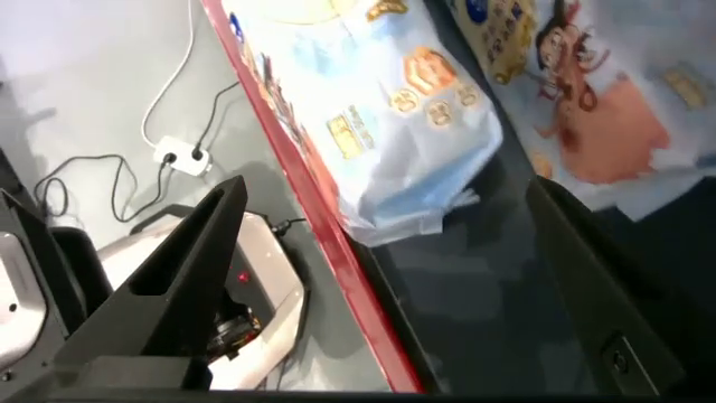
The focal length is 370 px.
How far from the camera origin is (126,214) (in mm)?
1203

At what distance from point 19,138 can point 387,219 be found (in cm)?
171.4

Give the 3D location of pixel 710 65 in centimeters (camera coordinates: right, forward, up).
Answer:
(13.2, 13.5, 5.0)

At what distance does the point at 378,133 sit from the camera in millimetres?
137

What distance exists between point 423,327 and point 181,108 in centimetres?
126.8

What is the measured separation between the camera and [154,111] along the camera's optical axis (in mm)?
1258

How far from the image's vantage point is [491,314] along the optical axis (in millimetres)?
224

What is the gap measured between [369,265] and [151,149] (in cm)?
123.5

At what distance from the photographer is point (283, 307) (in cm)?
92.2

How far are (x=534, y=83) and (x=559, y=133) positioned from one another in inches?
1.17

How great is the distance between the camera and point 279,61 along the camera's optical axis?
0.155m

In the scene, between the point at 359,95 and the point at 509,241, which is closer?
the point at 359,95

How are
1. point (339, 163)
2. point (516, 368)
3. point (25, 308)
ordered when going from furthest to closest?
point (25, 308)
point (516, 368)
point (339, 163)

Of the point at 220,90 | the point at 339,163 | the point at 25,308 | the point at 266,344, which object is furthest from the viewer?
the point at 220,90

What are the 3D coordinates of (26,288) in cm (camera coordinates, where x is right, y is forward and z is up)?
(-32.4, 35.7, -8.7)

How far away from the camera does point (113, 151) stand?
125.0 cm

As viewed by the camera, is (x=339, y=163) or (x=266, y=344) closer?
(x=339, y=163)

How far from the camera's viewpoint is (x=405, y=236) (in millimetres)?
233

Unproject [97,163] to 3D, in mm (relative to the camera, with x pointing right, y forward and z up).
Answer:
(-886, 1249, 122)

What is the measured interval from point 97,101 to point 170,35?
0.350 meters

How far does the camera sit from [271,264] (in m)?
0.949

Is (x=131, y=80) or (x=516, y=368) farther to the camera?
(x=131, y=80)

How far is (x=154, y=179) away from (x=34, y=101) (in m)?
0.602
